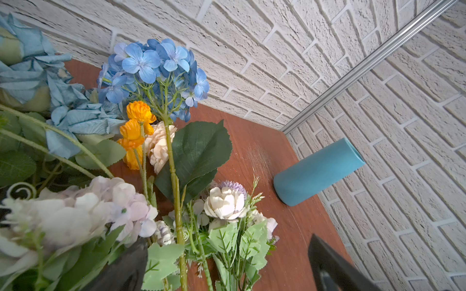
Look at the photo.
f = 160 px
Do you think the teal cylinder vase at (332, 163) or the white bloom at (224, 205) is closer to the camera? The white bloom.
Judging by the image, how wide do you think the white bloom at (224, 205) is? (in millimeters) 41 mm.
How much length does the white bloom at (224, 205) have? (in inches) 2.3 in.
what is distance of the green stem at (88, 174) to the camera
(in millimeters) 177 mm.
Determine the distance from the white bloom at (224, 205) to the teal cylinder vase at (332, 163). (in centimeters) 30.9 cm.
